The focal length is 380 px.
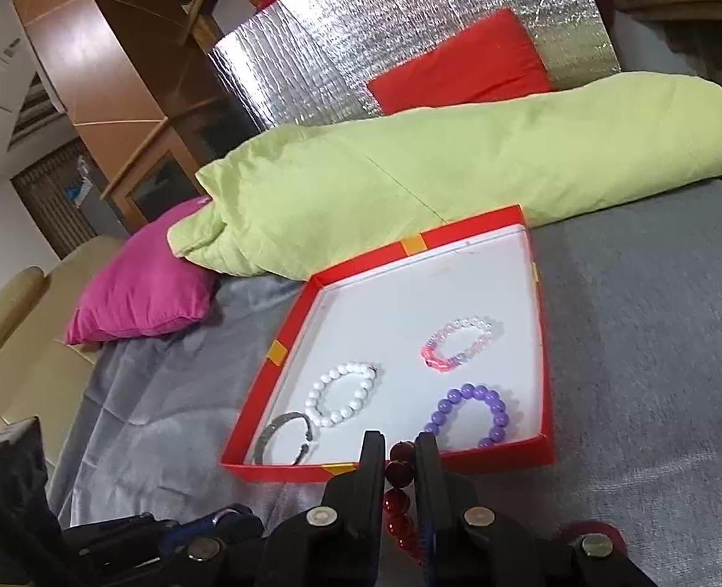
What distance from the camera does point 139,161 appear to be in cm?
97.2

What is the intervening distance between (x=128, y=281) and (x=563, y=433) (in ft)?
2.50

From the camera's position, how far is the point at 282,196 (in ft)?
1.62

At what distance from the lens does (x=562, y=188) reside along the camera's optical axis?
13.26 inches

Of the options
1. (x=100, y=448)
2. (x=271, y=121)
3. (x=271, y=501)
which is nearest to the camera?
(x=271, y=501)

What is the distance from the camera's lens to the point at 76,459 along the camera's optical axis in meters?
0.55

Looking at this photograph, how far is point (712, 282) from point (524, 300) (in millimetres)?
158

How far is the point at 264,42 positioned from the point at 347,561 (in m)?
1.16

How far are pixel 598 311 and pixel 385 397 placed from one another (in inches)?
6.88

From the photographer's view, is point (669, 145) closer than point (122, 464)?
Yes

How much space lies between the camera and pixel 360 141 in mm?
459

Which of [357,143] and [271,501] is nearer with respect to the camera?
[271,501]

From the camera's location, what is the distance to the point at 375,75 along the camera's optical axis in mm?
891

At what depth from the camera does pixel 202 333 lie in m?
0.68

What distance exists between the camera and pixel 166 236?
2.293ft

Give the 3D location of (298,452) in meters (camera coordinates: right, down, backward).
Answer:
(-0.052, 0.126, -0.286)

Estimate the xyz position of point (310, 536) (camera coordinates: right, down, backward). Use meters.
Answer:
(-0.011, 0.048, -0.066)

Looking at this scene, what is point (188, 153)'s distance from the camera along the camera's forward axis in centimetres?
92.8

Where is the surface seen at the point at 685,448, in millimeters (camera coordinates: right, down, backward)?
(167, 74, -132)

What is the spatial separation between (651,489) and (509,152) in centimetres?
34.2

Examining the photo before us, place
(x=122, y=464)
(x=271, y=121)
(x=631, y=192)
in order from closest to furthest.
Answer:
(x=631, y=192) < (x=122, y=464) < (x=271, y=121)

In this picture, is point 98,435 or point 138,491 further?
point 98,435

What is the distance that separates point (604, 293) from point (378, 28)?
88.8 cm
